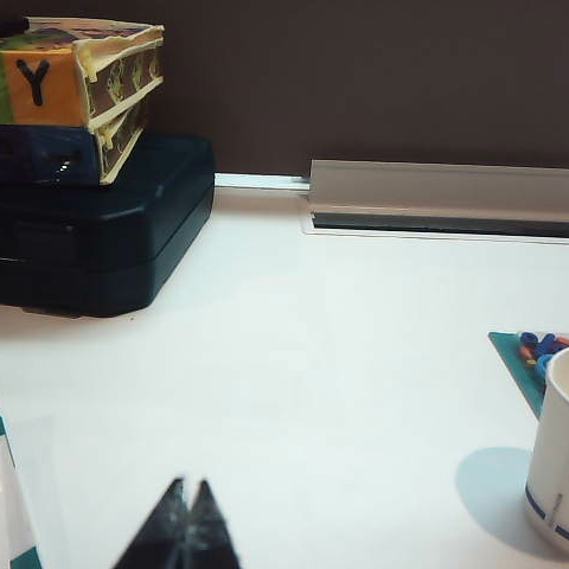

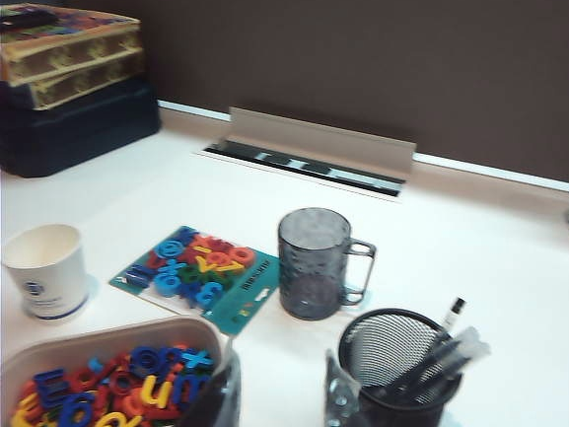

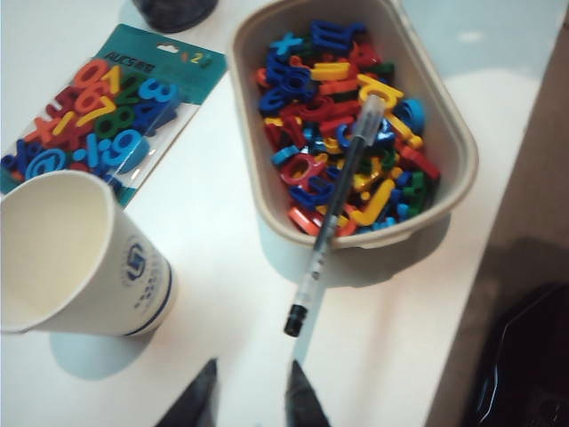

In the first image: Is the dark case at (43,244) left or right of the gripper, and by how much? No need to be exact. left by 14 cm
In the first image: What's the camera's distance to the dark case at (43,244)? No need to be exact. 41 cm
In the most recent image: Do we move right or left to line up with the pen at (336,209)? right
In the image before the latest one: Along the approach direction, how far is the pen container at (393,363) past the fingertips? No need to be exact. 19 cm
